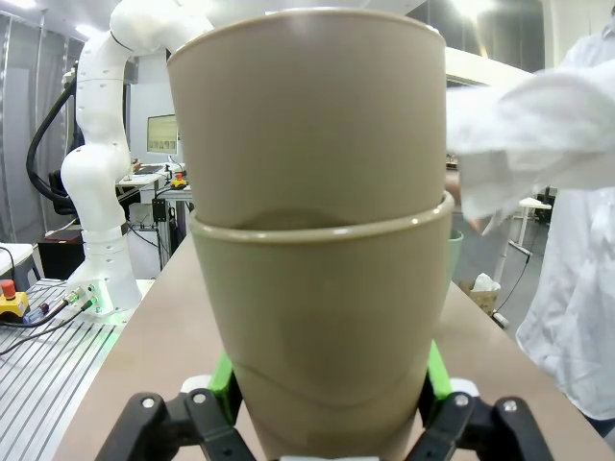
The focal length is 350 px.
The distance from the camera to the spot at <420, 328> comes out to 8.5cm.
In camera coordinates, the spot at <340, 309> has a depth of 7.4cm.
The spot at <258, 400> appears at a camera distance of 9.5cm.
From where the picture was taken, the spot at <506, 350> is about 44.4cm away.
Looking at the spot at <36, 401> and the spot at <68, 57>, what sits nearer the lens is the spot at <36, 401>.
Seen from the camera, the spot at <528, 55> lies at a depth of 495.7cm.
